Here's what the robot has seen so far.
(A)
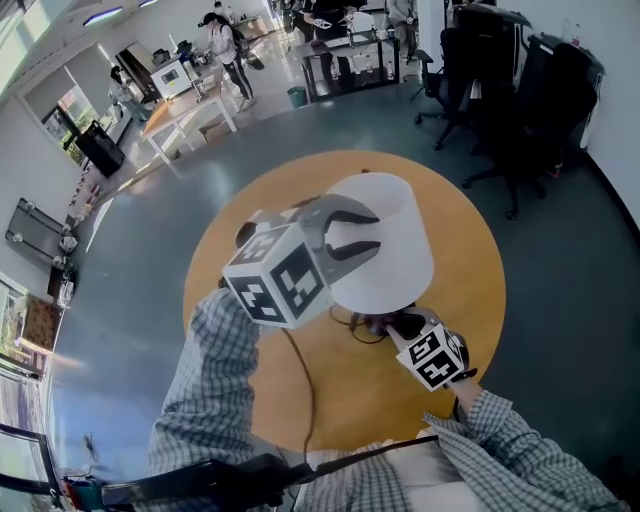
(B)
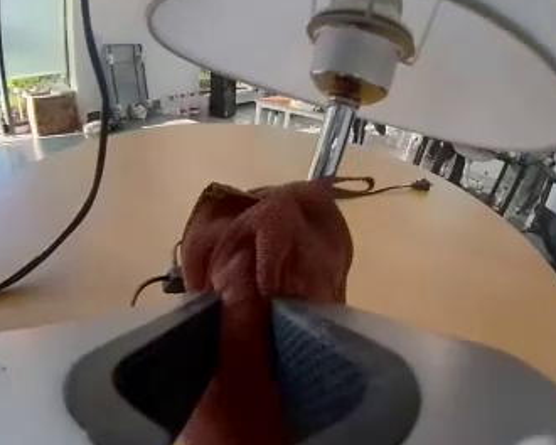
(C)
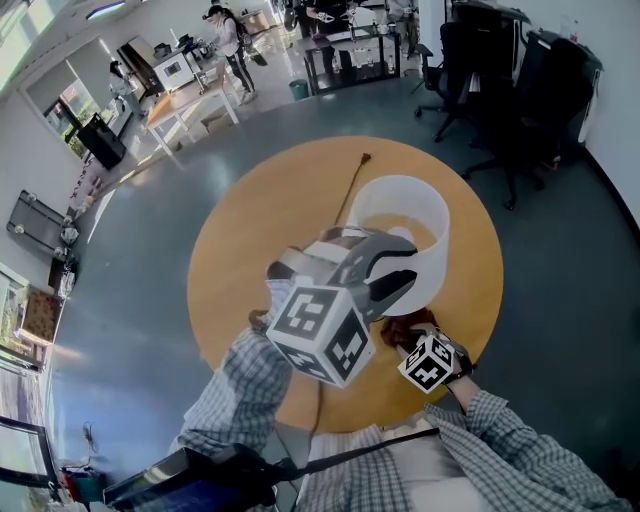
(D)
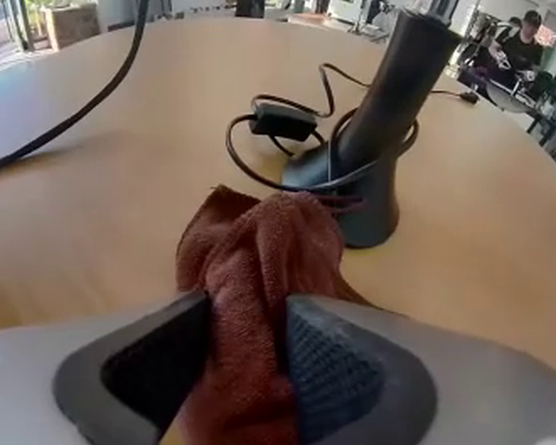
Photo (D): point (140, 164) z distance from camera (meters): 0.2
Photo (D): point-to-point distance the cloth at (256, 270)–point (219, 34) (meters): 0.5
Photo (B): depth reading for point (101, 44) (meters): 2.3
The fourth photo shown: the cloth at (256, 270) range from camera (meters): 0.1
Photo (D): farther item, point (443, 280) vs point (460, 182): point (460, 182)
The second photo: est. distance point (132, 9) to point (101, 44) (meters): 0.7
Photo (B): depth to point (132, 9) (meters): 2.4
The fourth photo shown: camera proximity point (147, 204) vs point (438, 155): point (147, 204)
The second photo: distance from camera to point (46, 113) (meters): 2.1
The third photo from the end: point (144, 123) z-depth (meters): 3.0
